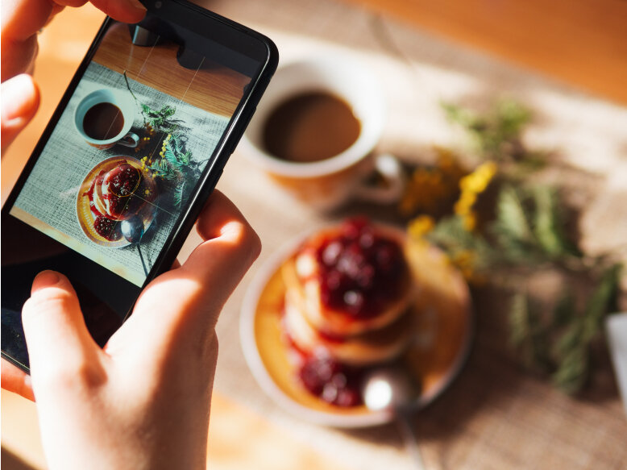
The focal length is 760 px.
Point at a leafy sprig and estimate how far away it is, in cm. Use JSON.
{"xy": [525, 248], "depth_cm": 54.3}
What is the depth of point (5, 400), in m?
0.500
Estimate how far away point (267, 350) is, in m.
0.581
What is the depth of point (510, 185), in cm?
60.1
